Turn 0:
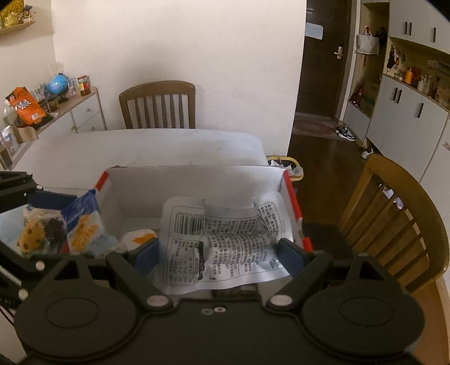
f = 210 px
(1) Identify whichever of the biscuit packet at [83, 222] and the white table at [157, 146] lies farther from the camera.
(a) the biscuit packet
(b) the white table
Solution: b
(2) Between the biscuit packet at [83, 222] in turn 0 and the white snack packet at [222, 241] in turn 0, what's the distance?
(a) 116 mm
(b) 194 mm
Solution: a
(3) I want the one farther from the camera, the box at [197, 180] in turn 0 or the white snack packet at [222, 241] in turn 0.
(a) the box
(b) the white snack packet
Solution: a
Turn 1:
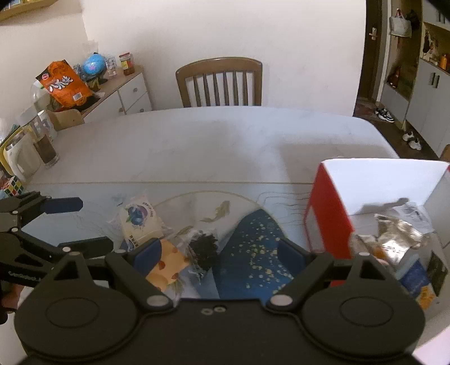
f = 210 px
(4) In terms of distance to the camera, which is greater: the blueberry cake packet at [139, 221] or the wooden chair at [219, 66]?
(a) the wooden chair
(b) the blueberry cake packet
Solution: a
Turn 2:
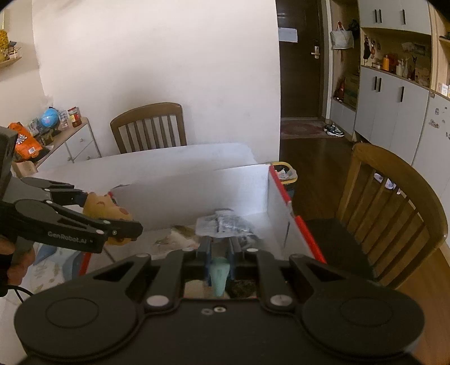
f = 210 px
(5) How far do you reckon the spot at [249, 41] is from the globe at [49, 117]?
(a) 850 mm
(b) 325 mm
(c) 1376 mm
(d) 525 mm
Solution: c
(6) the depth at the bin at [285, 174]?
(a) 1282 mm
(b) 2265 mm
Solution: a
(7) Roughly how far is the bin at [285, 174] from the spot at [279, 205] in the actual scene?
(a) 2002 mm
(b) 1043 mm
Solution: b
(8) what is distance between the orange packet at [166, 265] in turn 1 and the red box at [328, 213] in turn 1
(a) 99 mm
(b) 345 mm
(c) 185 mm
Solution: c
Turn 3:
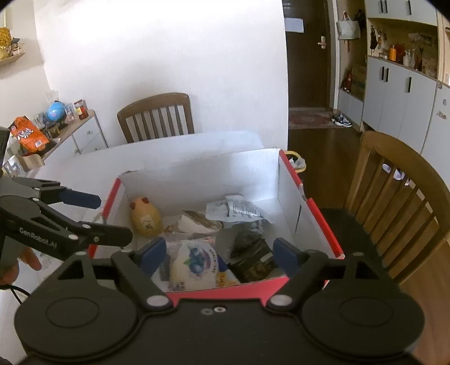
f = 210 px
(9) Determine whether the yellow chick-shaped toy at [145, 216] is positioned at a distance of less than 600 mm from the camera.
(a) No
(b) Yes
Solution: b
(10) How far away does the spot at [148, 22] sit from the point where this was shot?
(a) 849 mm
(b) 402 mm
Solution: a
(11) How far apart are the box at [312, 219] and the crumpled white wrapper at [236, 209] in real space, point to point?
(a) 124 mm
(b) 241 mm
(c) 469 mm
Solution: a
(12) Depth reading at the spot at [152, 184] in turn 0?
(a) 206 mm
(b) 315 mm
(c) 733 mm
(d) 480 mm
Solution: b
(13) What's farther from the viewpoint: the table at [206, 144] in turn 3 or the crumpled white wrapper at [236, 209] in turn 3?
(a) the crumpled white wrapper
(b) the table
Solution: b
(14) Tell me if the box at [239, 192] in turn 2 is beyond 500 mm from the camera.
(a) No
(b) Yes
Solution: a
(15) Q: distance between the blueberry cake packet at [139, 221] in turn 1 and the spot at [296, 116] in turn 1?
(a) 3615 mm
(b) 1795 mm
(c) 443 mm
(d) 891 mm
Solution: c
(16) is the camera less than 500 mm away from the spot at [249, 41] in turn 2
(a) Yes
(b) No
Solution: b
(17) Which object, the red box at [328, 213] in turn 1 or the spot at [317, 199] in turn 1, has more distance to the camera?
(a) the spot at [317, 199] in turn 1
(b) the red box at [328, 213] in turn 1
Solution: a
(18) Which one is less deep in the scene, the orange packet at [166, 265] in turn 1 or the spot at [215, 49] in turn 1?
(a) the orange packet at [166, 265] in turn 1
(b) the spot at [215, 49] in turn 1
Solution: a
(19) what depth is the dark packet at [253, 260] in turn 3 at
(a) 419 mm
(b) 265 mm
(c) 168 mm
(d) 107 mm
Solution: b
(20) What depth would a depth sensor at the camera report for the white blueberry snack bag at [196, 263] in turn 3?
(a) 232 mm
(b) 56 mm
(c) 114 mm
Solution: a
